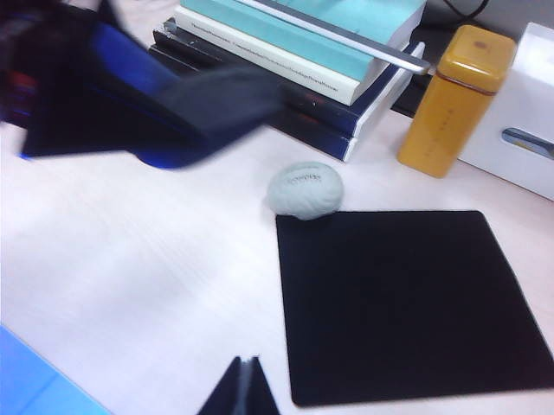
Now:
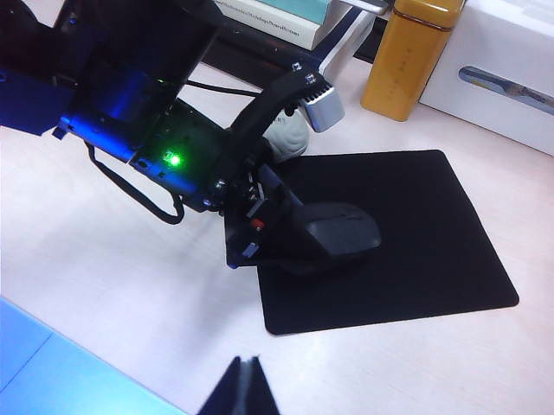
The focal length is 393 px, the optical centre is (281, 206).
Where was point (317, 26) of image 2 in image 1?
[357, 83]
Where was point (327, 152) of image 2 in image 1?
[361, 208]
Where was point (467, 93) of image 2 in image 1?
[509, 154]
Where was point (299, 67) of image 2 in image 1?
moved
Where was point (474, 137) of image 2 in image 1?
[516, 199]
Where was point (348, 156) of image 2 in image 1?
[383, 213]
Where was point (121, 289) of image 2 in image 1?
[149, 343]
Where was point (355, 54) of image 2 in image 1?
[392, 107]
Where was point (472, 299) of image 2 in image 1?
[511, 379]
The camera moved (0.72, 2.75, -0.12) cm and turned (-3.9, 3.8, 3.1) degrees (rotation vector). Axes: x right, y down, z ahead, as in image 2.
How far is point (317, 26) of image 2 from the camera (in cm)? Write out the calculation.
Same point in image 1: (357, 83)
Lens distortion: small
With the camera's turn undone = (357, 83) rotated by (3.9, -3.8, -3.1) degrees = (324, 51)
Parallax in y = 51 - 26 = 25 px
Pixels from centre = 51 - 206 = -155 px
Depth = (focal length * move down - pixels from centre * move ahead) / parallax = (393 * 2.75 - (-155) * (-0.12)) / 25 = (1080.75 - 18.6) / 25 = 1062.15 / 25 = 42.5 cm
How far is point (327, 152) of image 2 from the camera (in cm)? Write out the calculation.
Same point in image 1: (361, 208)
Lens distortion: small
With the camera's turn undone = (361, 208) rotated by (3.9, -3.8, -3.1) degrees = (334, 178)
Parallax in y = 178 - 152 = 26 px
Pixels from centre = 178 - 206 = -28 px
Depth = (focal length * move down - pixels from centre * move ahead) / parallax = (393 * 2.75 - (-28) * (-0.12)) / 26 = (1080.75 - 3.36) / 26 = 1077.39 / 26 = 41.4 cm
